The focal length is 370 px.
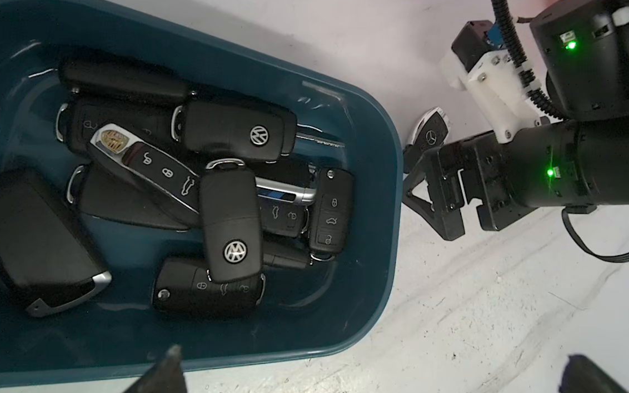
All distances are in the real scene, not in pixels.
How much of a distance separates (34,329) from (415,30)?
1.161 feet

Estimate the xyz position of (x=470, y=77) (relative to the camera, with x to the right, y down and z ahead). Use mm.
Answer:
(123, -88, 273)

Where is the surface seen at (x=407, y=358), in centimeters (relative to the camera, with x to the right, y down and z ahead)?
(8.9, 14.0, 35.3)

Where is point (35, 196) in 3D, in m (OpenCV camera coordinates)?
(-0.144, -0.001, 0.220)

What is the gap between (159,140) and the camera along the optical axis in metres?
0.243

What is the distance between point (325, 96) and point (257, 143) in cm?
5.7

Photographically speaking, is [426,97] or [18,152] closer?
[18,152]

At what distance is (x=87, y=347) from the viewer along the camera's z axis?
0.206 meters

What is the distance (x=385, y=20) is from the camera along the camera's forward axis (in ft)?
1.115

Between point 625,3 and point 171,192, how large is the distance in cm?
24.3

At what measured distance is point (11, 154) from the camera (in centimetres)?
23.0

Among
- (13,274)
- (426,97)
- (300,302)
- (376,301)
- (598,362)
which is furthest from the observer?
(598,362)

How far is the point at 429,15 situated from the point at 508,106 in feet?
0.494

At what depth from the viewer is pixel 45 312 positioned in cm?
22.7

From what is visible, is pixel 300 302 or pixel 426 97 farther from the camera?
pixel 426 97

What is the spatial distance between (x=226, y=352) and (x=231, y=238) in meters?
0.057

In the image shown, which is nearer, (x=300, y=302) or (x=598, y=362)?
(x=300, y=302)

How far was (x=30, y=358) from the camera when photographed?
0.622ft

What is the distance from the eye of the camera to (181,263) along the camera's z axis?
25.2 centimetres

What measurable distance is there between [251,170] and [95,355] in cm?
11.9

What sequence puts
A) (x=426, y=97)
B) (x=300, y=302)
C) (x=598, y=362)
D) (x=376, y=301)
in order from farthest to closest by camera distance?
(x=598, y=362), (x=426, y=97), (x=300, y=302), (x=376, y=301)

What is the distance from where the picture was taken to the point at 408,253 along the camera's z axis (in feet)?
1.155

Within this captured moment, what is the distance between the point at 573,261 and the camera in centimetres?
47.8
